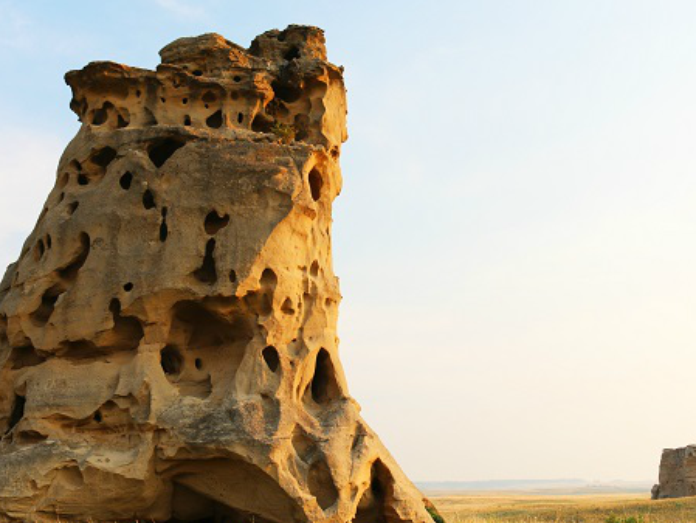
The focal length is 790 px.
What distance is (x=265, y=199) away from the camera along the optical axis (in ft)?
55.9

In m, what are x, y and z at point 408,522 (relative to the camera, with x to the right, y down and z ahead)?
(1.30, 5.59, 16.75)

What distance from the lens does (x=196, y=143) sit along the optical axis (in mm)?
17474

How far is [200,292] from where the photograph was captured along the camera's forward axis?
1654cm

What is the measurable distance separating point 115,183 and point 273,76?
482 centimetres

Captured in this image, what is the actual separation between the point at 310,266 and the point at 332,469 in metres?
4.91

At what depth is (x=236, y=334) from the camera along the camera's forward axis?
1745cm

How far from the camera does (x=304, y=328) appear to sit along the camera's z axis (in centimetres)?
1775

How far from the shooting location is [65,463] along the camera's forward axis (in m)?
15.8

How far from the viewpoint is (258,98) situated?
62.7 ft

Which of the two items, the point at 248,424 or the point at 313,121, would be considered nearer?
the point at 248,424

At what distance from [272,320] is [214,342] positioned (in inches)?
73.0

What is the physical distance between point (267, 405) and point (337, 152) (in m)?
7.37

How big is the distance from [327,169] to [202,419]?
22.6 ft

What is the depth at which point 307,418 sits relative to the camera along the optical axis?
54.3 feet

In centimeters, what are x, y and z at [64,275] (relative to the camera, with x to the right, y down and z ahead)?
(-631, 31, 1781)

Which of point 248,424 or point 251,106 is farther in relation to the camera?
point 251,106

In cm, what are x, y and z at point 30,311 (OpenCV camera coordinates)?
(-692, 108, 1743)

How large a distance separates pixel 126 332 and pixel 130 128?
15.7 ft

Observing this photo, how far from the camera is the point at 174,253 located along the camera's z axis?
16764 mm
